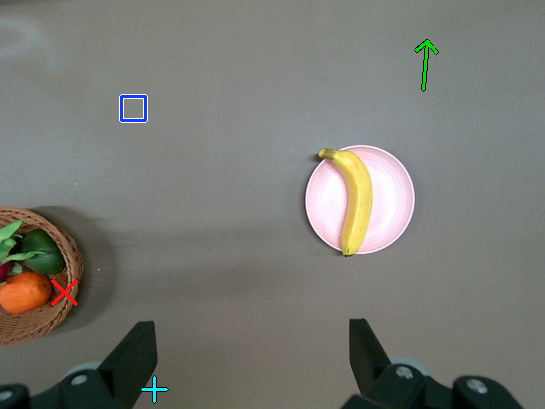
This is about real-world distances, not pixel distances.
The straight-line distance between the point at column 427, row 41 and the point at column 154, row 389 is 0.85 m.
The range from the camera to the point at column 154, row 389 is 0.66 m.
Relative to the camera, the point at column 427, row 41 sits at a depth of 0.59 m.
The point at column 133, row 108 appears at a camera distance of 0.62 m.
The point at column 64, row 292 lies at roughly 0.61 m from the camera.
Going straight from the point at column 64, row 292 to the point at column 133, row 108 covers 0.37 m.
